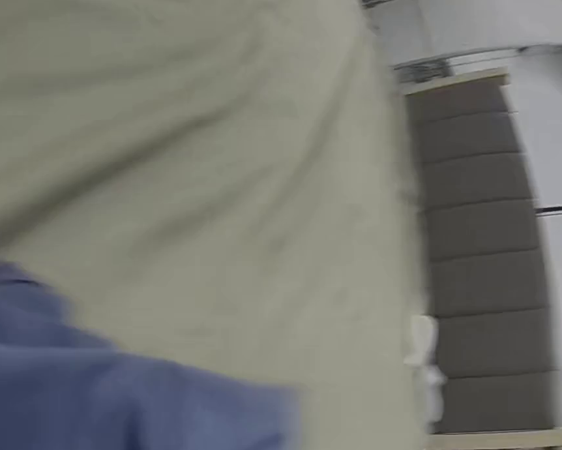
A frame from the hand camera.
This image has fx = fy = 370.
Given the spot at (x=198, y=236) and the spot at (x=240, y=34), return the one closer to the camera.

The spot at (x=198, y=236) is closer to the camera.

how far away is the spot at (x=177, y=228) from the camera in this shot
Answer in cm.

19.0 cm, roughly.

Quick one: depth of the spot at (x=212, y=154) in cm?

Somewhere near 22.7 cm.

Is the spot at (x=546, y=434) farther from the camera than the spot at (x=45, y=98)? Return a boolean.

True

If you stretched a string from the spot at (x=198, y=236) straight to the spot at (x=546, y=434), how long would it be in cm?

Roughly 95.3 cm in a straight line.

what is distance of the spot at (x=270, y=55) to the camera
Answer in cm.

I'd estimate 33.2 cm.

